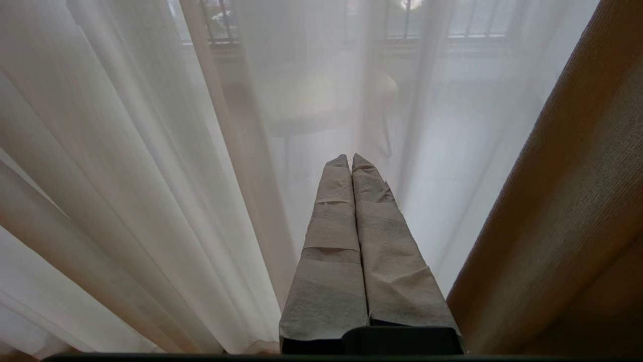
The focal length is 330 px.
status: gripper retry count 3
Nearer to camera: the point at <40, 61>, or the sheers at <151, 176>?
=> The point at <40, 61>
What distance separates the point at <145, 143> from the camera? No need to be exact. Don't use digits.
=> Eighteen inches
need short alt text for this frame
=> Taped gripper fingers in front of window curtains
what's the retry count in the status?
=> 3 retries
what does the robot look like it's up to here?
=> It seems to be approaching the curtains with its gripper closed, maybe to grasp or move them.
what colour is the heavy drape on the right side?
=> It's brown.
